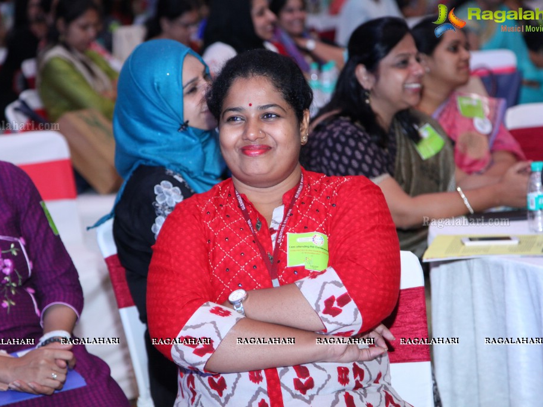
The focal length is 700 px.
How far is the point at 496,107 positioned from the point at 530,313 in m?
1.61

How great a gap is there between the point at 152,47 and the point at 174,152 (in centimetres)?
37

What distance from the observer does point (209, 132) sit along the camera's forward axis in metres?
2.30

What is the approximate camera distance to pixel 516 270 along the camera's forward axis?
190 cm

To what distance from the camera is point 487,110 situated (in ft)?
10.8

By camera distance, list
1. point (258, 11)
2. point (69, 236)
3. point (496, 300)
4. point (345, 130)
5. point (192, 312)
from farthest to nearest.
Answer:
point (258, 11) > point (69, 236) > point (345, 130) > point (496, 300) > point (192, 312)

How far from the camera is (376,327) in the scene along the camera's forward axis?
170 centimetres

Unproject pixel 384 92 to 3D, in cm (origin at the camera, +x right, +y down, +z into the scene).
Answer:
(44, -44, 277)

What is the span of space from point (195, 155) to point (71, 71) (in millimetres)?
2470

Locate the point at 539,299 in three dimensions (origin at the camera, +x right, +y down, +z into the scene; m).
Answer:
(0.70, 0.25, 1.84)

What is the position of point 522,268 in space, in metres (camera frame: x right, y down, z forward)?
(0.67, 0.18, 1.88)

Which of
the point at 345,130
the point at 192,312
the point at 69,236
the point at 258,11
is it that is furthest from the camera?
the point at 258,11

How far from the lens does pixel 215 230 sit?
5.58ft

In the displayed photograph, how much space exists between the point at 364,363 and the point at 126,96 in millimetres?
1176

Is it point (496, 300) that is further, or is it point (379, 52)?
point (379, 52)

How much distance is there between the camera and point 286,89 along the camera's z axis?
175 centimetres

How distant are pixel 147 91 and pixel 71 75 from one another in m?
2.34

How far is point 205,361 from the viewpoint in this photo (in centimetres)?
150

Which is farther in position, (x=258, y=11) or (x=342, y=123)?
(x=258, y=11)

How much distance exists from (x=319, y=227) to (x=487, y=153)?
175 centimetres

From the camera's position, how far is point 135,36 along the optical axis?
273 inches

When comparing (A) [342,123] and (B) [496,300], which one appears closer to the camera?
(B) [496,300]

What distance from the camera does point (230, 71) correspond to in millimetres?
1784
